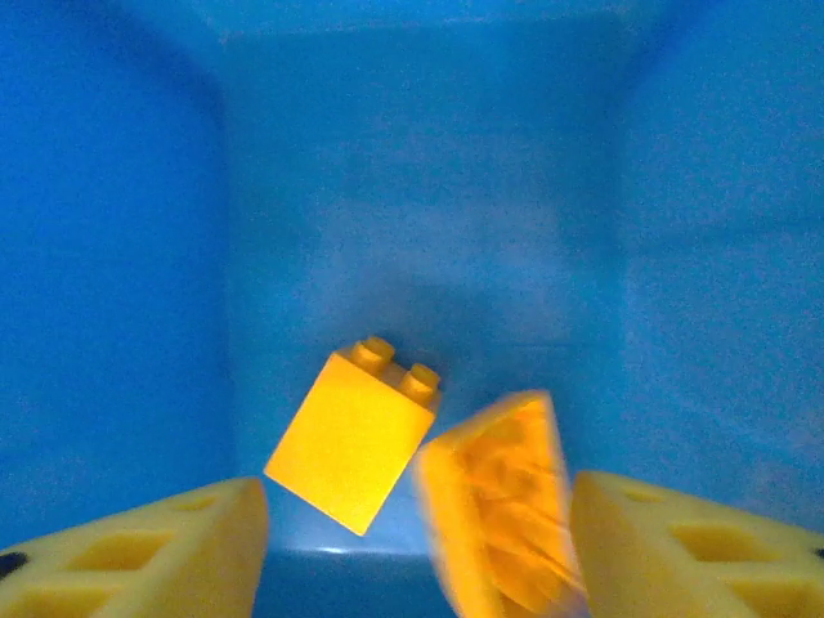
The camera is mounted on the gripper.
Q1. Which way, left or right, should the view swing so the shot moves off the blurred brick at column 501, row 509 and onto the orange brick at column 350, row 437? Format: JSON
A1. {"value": "left"}

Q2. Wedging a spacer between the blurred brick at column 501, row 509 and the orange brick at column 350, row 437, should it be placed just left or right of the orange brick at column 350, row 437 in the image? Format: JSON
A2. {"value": "right"}

